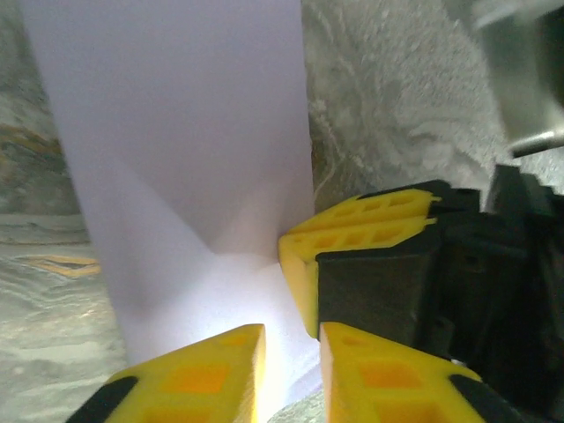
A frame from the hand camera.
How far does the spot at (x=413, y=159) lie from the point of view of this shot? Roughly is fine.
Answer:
18 centimeters
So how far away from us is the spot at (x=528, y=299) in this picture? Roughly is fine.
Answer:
10 centimeters
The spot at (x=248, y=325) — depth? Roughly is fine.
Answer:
9 centimeters
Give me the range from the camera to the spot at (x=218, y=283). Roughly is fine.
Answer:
14 centimeters
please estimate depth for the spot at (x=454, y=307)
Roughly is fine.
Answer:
10 centimeters
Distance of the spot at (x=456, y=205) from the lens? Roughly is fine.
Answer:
12 centimeters
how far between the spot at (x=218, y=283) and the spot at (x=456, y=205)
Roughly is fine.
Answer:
9 centimeters
